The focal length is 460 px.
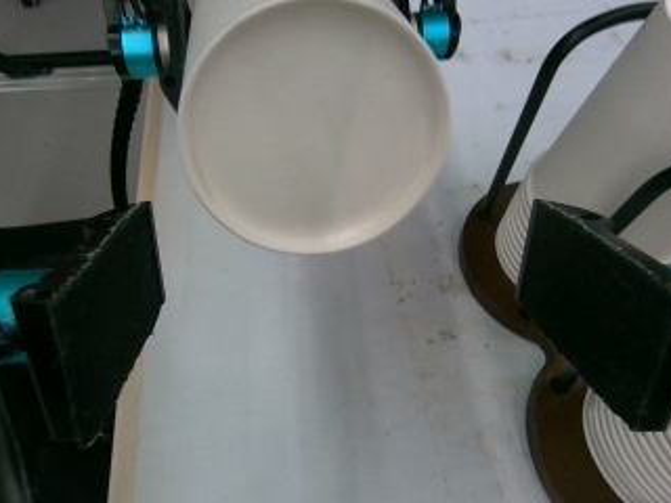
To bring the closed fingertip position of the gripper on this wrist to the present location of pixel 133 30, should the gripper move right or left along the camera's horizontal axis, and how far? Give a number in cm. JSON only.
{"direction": "left", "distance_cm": 6.2}

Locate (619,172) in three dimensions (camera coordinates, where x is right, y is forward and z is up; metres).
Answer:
(0.105, 0.176, 0.029)

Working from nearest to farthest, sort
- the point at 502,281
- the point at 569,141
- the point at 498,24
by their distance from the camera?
the point at 569,141 → the point at 502,281 → the point at 498,24

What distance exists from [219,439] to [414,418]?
94 millimetres

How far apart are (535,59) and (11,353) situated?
413mm

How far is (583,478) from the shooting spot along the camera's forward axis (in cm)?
20.1

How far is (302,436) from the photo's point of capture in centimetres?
21.6

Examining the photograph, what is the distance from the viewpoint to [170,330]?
0.244 metres

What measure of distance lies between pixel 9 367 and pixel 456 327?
22.0cm

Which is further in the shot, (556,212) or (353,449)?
(353,449)

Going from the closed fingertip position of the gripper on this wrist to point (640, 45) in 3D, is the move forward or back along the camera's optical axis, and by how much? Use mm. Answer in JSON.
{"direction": "forward", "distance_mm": 47}

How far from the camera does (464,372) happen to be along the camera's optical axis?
236 millimetres

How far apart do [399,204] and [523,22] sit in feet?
1.243

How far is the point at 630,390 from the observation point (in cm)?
7.4

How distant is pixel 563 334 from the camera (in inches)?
3.58

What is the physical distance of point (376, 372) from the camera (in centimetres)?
23.5

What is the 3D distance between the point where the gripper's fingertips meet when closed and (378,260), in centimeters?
16.0

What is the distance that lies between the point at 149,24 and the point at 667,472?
0.751 ft

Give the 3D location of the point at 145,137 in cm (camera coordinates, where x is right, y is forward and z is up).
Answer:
(-14.0, 32.6, 8.4)

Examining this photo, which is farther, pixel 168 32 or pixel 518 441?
pixel 518 441

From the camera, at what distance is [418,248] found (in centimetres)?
27.6

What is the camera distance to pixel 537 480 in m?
0.210

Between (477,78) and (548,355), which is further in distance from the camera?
(477,78)

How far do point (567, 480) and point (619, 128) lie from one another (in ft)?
0.477

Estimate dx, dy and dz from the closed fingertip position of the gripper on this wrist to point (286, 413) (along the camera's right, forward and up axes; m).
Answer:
(-0.025, 0.109, -0.073)

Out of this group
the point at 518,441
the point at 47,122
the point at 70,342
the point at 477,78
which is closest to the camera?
the point at 70,342

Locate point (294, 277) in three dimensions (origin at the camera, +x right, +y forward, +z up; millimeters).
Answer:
(-24, 264, -15)
